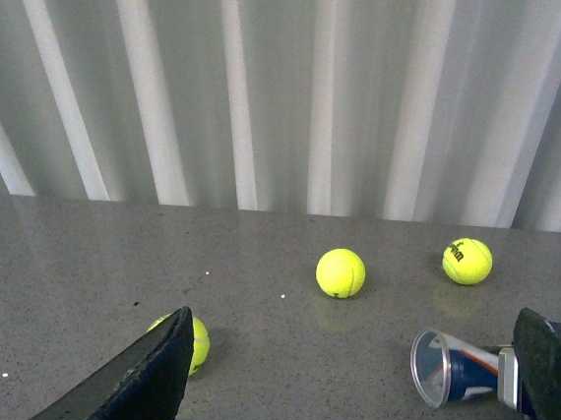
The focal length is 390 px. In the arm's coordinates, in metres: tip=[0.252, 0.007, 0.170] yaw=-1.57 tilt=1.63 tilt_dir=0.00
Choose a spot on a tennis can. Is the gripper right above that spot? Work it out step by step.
Tennis can: at (459, 366)
Where the gripper would land: below the image
Error right in the image ≈ 0.127 m
Error up in the image ≈ 0.183 m
Image right, in the arm's axes = (cos(yaw), sin(yaw)) = (cos(-1.57), sin(-1.57)) = (0.001, -1.000)
Image up, in the arm's axes = (-sin(yaw), cos(yaw)) = (1.000, 0.001)
Move = error right × image right + error up × image up = 0.127 × (0.001, -1.000) + 0.183 × (1.000, 0.001) = (0.183, -0.127) m
New position = tip + move = (0.252, 0.007) + (0.183, -0.127) = (0.435, -0.120) m
Distance to move = √(0.183² + (-0.127)²) = 0.223 m
Lined up (within 0.02 m)? 0.223 ≥ 0.02, so no
